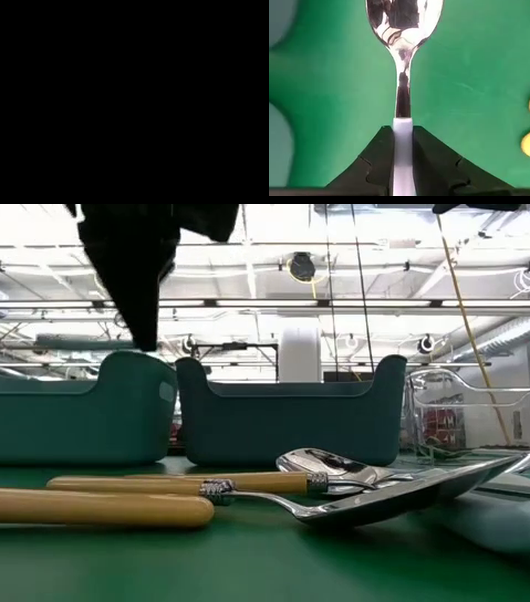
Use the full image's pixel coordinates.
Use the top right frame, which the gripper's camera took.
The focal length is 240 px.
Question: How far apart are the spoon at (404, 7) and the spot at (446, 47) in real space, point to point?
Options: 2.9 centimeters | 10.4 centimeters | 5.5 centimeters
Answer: 10.4 centimeters

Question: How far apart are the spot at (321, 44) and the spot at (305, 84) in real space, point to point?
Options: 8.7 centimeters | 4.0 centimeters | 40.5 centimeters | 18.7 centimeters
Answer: 4.0 centimeters

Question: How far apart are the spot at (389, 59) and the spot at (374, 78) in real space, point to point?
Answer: 2.1 centimeters.

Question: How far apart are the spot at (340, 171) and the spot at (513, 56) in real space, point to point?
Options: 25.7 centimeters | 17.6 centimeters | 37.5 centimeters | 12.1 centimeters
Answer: 17.6 centimeters

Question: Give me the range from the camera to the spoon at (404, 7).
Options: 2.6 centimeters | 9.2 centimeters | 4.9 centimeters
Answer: 9.2 centimeters

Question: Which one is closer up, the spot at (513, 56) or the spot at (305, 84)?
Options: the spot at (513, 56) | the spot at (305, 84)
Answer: the spot at (513, 56)

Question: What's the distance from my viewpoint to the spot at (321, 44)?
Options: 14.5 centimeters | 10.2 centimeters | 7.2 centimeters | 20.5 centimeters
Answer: 20.5 centimeters

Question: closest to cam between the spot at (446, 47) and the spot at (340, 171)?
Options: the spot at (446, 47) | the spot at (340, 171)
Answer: the spot at (446, 47)

